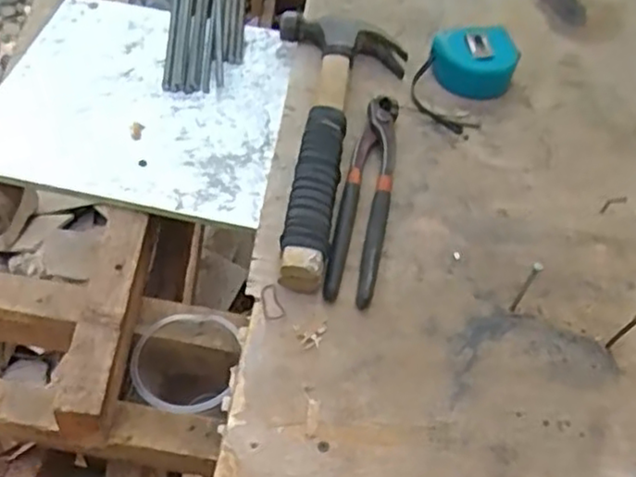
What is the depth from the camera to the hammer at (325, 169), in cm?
60.8
